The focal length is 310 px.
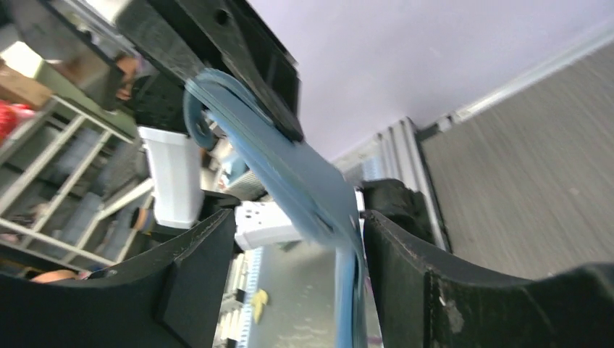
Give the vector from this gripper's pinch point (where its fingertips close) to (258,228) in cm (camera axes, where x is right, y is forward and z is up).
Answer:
(-6.1, 30.2, -5.5)

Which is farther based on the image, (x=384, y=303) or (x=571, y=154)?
(x=571, y=154)

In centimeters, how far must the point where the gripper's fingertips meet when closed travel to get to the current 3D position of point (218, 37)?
10.3

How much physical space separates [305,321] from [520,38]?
65.7 cm

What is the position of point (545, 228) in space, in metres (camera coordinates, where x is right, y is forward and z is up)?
(0.312, 0.399, -0.064)

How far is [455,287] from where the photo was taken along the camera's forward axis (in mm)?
60

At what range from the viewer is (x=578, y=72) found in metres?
0.478

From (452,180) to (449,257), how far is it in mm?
498

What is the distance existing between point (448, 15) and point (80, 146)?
4066mm

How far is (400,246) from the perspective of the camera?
9.6cm

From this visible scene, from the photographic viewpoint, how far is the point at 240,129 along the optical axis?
147 mm

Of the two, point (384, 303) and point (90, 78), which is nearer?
point (384, 303)

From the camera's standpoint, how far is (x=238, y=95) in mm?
160

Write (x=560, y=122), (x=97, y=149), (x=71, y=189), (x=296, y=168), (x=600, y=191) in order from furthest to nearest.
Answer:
(x=97, y=149)
(x=71, y=189)
(x=560, y=122)
(x=600, y=191)
(x=296, y=168)

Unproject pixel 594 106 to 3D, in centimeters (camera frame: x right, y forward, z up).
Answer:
(40.8, 43.4, 9.9)

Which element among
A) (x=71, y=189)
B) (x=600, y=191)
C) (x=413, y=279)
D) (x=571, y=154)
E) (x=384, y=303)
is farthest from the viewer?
(x=71, y=189)

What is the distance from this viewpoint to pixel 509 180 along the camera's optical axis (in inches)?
18.33

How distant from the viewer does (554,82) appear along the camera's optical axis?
496 millimetres

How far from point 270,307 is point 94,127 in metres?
3.962

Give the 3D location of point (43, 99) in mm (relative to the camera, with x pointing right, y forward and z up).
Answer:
(-2705, 3228, 815)

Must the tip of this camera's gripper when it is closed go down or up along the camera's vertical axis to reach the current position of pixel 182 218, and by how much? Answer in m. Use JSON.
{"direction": "down", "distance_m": 0.036}

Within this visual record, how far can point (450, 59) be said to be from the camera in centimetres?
60.0

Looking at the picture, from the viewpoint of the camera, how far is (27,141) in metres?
3.166

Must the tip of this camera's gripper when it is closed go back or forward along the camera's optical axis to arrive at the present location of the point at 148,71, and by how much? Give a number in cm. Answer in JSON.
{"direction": "forward", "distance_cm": 12.7}

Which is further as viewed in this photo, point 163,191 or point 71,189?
point 71,189

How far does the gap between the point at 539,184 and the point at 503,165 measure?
2.41 inches

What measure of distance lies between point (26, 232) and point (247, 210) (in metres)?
3.417
